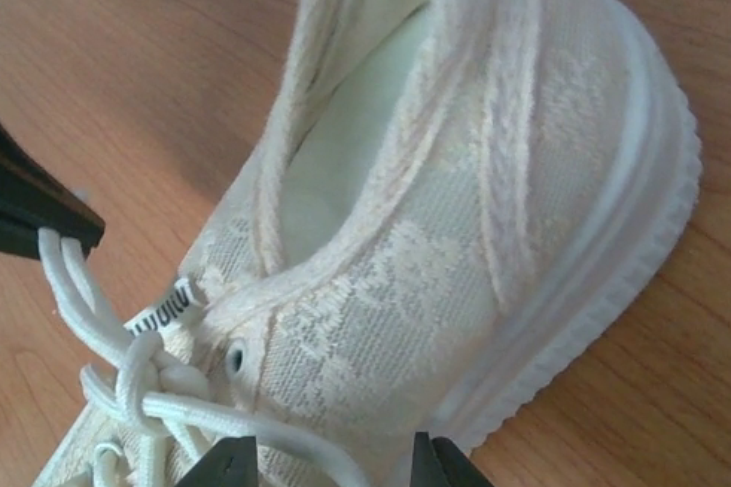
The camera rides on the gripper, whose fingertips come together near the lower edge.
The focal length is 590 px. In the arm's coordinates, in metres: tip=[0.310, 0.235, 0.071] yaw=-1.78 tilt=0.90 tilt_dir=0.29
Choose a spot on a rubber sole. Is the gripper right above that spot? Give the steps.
Rubber sole: at (634, 225)
Spot straight below the gripper: (338, 467)
Offset right in the image ≈ 0.048 m
Offset up in the image ≈ 0.043 m
Image right, in the arm's axes = (cos(yaw), sin(yaw)) = (cos(-1.78), sin(-1.78)) = (-0.208, -0.978)
Image up, in the arm's axes = (-sin(yaw), cos(yaw)) = (0.978, -0.208)
Move = offset right × image right + offset up × image up = 0.048 × (-0.208, -0.978) + 0.043 × (0.978, -0.208) = (0.032, -0.056) m
Target = tip + move = (0.310, 0.235) + (0.032, -0.056) = (0.342, 0.179) m
Distance to move = √(0.032² + (-0.056)²) = 0.064 m
Lined up (within 0.02 m)? 0.064 ≥ 0.02, so no
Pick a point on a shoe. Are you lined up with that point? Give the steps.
Shoe: at (466, 186)
Spot straight below the gripper: (338, 467)
Offset right in the image ≈ 0.025 m
Offset up in the image ≈ 0.044 m
Image right, in the arm's axes = (cos(yaw), sin(yaw)) = (cos(-1.78), sin(-1.78)) = (-0.208, -0.978)
Image up, in the arm's axes = (-sin(yaw), cos(yaw)) = (0.978, -0.208)
Move = offset right × image right + offset up × image up = 0.025 × (-0.208, -0.978) + 0.044 × (0.978, -0.208) = (0.038, -0.034) m
Target = tip + move = (0.310, 0.235) + (0.038, -0.034) = (0.348, 0.201) m
Distance to move = √(0.038² + (-0.034)²) = 0.051 m
Lined up (within 0.02 m)? 0.051 ≥ 0.02, so no
